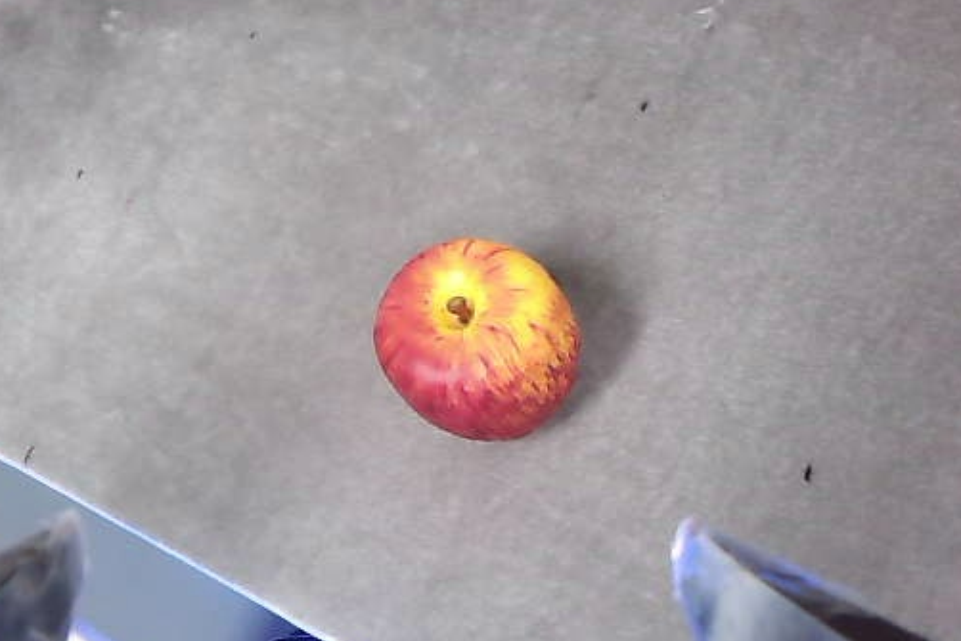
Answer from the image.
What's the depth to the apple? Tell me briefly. Looks like 0.297 m.
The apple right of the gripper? Yes.
